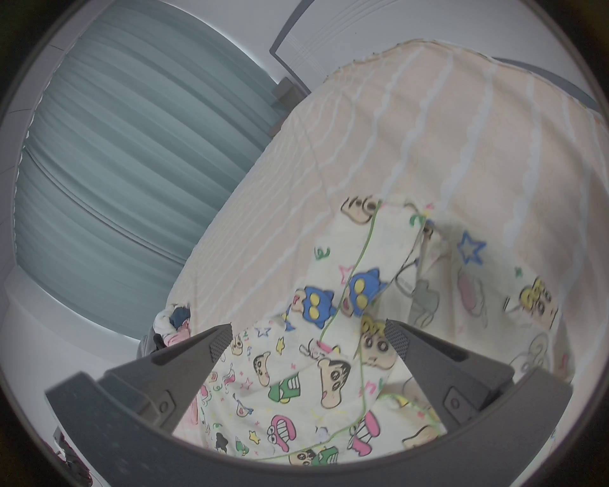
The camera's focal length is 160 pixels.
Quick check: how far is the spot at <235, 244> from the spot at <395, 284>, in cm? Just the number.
47.6

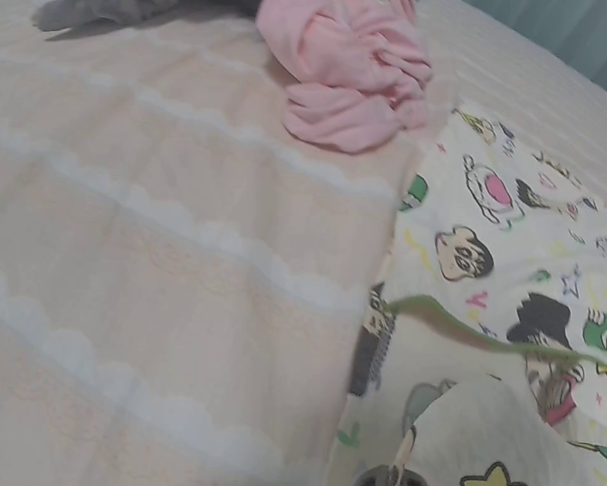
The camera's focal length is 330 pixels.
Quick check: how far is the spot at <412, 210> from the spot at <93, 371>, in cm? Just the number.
17.7

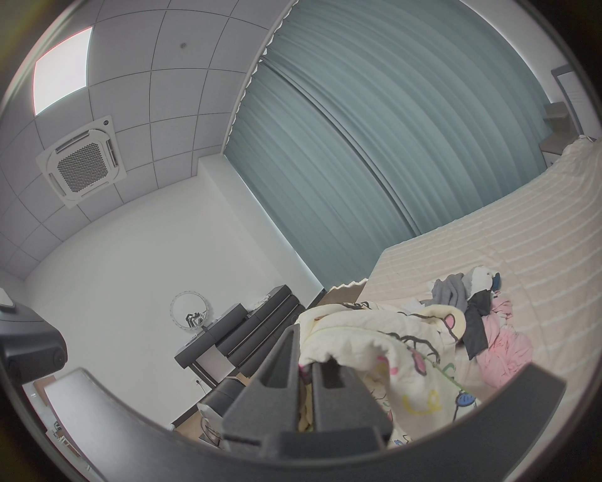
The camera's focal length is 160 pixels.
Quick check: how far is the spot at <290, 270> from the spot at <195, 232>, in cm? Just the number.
152.0

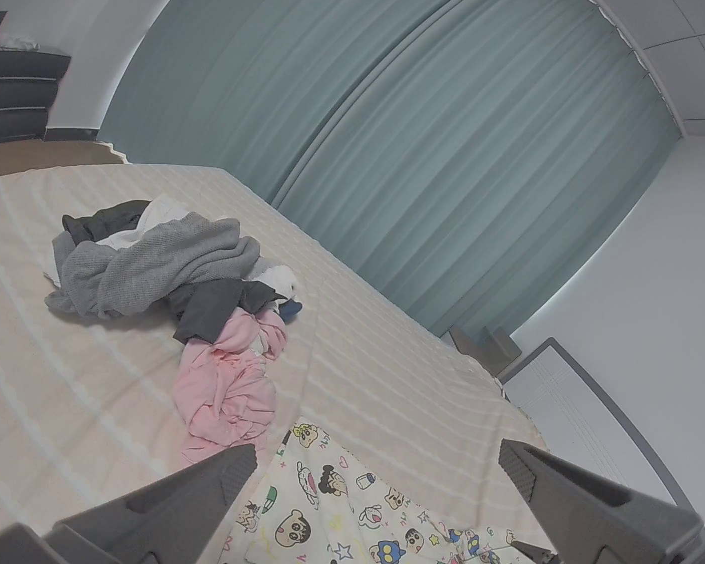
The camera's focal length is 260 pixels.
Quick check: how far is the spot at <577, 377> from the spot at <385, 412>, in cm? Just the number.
109.5

